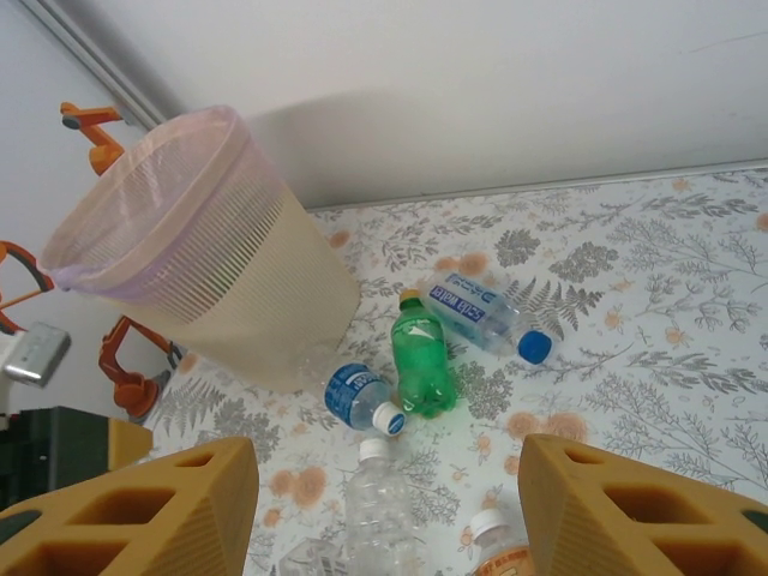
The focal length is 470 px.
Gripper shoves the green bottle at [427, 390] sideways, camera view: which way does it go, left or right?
Right
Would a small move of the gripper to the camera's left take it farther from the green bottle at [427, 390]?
Yes
